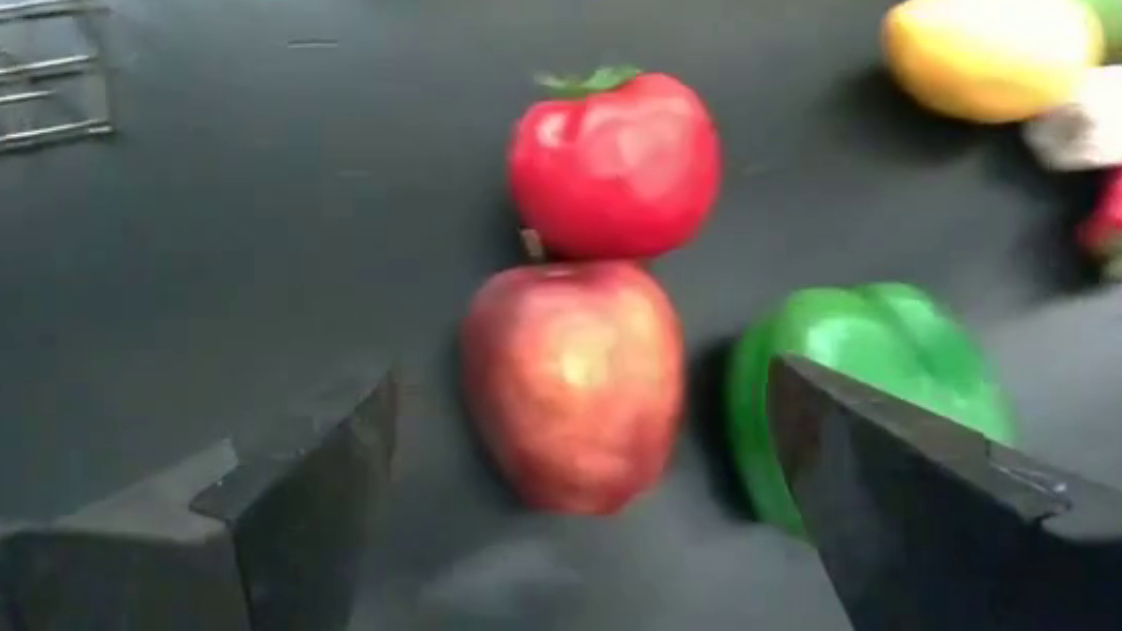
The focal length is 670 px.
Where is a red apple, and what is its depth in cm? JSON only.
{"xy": [572, 327], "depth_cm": 18.0}
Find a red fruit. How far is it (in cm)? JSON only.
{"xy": [613, 147], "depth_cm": 20.1}
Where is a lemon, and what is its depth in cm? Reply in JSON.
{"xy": [990, 40], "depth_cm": 26.3}
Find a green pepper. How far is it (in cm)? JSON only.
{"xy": [876, 332], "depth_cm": 19.6}
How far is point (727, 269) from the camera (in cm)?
26.5
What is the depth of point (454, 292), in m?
0.246
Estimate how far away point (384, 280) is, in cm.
24.4
